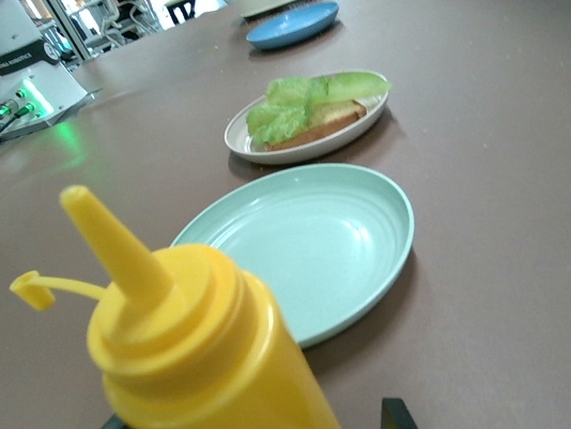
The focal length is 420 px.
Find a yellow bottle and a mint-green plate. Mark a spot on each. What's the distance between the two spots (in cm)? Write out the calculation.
Yellow bottle: at (199, 357), depth ≈ 8.0 cm
Mint-green plate: at (322, 231), depth ≈ 33.2 cm
Offset across the image ≈ 5.6 cm
Depth offset = 33.2 − 8.0 = 25.2 cm
Straight-line distance = √(offset across the image² + depth offset²) = √(5.6² + 25.2²) = 25.8 cm
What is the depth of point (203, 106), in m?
0.687
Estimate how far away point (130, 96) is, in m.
0.891
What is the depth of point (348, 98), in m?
0.466
